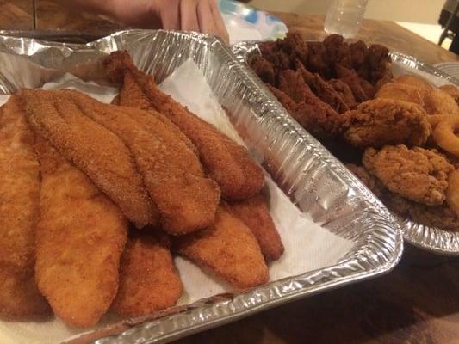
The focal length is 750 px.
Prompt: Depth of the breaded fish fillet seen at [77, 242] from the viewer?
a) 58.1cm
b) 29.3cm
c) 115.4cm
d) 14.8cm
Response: a

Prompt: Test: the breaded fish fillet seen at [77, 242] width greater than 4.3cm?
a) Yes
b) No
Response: a

